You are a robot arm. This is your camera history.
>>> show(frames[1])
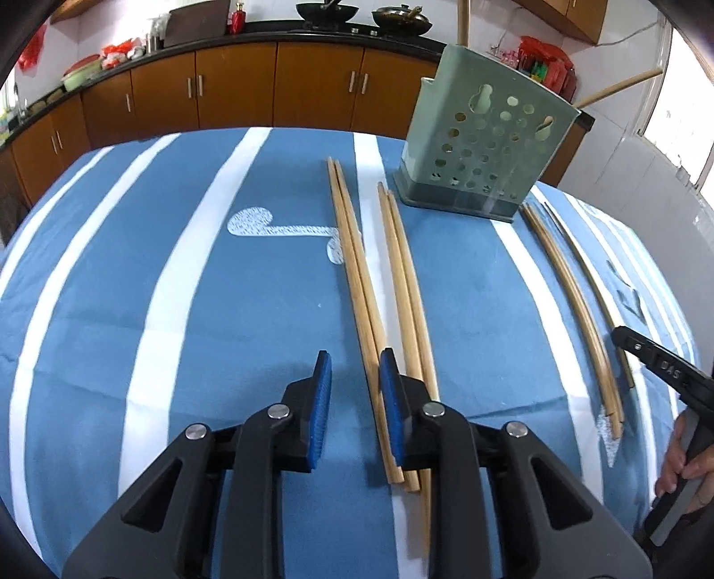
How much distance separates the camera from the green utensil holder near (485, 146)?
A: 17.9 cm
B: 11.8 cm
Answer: A
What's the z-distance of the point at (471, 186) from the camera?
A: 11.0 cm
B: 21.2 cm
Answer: B
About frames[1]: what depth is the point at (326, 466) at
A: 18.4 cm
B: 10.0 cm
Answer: B
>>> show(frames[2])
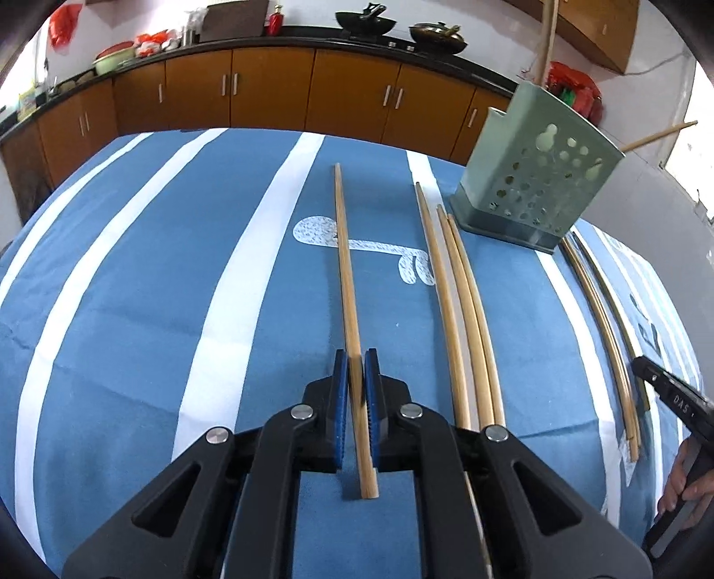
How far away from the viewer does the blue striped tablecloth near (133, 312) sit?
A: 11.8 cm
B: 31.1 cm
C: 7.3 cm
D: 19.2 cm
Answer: A
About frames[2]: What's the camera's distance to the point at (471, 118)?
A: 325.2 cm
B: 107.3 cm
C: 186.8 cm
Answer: B
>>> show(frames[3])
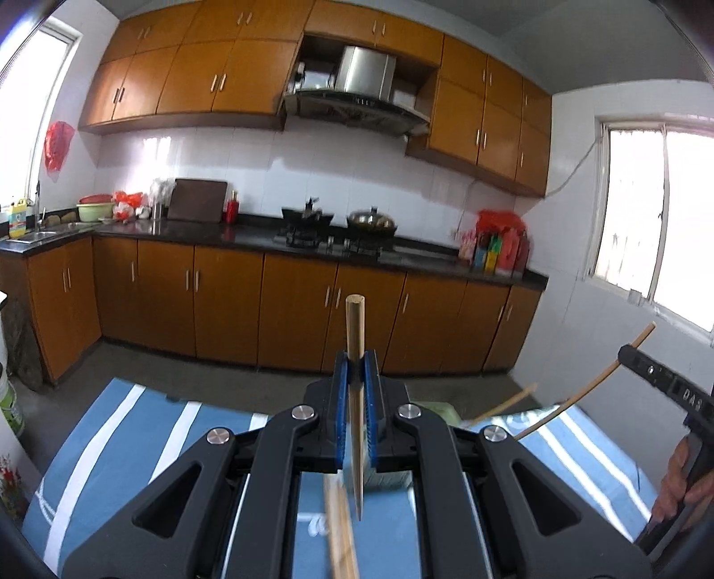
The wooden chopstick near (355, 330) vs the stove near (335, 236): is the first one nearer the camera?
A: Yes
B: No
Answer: A
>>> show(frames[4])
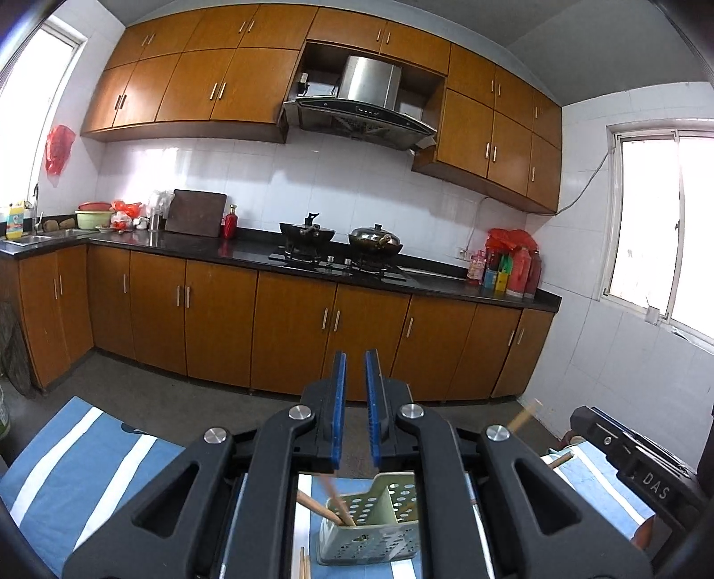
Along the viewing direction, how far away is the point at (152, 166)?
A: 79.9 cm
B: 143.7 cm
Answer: B
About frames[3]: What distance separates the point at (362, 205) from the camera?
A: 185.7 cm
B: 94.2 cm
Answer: A
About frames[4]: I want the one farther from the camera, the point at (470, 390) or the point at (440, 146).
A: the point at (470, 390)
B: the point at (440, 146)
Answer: A
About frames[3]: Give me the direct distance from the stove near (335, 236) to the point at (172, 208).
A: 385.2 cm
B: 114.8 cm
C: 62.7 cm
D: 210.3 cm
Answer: B
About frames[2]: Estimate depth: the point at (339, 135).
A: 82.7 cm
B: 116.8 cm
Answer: B
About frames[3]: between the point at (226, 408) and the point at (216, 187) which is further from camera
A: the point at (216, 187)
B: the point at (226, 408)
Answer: A
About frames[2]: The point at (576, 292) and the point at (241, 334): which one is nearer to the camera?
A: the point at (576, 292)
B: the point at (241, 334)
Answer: B
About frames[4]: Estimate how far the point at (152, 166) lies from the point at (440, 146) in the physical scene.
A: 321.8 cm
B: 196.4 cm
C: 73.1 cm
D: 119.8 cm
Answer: B
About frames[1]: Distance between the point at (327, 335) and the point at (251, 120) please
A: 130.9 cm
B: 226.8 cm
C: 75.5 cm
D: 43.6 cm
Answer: A
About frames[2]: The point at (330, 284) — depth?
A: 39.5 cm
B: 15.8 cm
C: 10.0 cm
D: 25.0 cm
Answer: B
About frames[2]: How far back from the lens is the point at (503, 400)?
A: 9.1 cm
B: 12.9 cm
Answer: B
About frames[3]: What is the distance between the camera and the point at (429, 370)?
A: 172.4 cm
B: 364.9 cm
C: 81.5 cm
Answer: A
